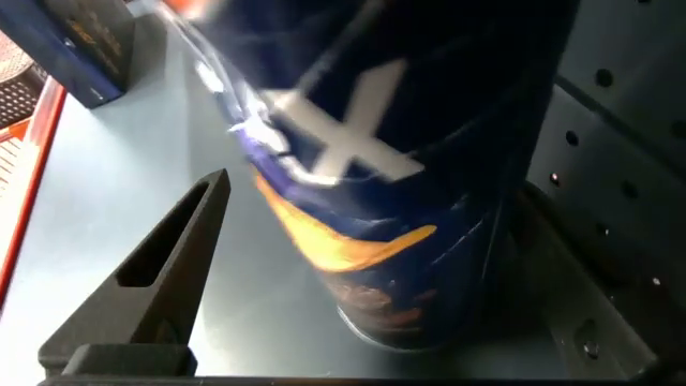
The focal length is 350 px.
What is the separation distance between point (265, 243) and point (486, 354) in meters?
0.121

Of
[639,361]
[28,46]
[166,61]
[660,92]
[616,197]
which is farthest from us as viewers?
[166,61]

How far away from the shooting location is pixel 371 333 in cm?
13.9

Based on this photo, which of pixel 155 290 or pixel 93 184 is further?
pixel 93 184

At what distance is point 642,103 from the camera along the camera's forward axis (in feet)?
0.318

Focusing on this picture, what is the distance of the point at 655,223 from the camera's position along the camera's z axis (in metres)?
0.109

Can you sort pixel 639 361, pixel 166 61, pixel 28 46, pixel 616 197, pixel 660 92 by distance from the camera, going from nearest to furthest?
pixel 639 361
pixel 660 92
pixel 616 197
pixel 28 46
pixel 166 61

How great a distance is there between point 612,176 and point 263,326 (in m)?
0.156

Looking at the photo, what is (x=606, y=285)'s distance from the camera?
7.6cm

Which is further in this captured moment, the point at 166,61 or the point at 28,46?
the point at 166,61

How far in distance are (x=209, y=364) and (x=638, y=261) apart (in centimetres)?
18.0

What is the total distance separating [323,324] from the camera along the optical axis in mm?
164

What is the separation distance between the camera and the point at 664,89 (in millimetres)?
90

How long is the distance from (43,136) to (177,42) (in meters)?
0.145

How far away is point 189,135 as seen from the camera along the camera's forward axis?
27.1cm

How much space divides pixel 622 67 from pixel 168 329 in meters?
0.135

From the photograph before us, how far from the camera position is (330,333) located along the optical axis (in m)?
0.161

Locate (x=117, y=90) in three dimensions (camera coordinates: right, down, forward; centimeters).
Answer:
(-19.4, -8.8, 30.4)

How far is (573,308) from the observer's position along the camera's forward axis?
0.271 ft

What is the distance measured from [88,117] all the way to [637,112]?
37.2 centimetres

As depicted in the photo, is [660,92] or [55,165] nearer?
[660,92]

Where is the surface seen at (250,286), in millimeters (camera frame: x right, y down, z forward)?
(-48, 50, 184)

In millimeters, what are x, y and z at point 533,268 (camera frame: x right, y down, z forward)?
(55, 22, 100)
